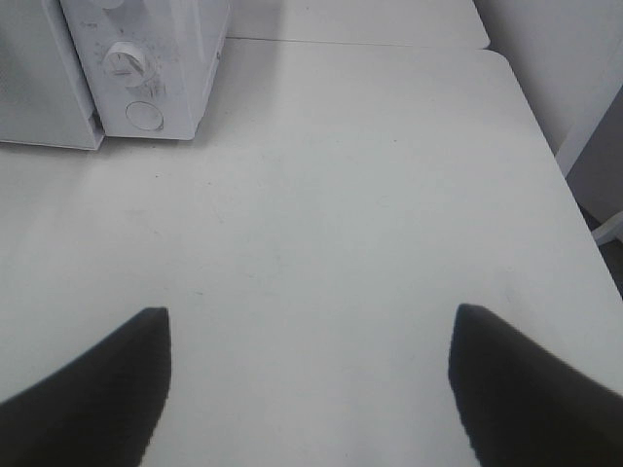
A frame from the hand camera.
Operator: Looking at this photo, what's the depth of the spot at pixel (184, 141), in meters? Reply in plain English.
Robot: The estimated depth of the spot at pixel (184, 141) from the camera is 0.545m.
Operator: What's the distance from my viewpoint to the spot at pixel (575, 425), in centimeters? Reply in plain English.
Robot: Relative to the camera, the spot at pixel (575, 425) sits at a depth of 7.1cm.
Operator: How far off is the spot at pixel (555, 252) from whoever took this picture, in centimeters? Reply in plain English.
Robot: Measured from the camera, the spot at pixel (555, 252) is 46.5cm away.
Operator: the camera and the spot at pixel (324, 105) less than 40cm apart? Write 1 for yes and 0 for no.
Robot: 0
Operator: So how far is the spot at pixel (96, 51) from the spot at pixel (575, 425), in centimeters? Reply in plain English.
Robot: distance from the spot at pixel (96, 51) to the spot at pixel (575, 425) is roughly 47.4cm
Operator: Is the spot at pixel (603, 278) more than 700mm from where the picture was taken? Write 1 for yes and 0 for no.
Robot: 0
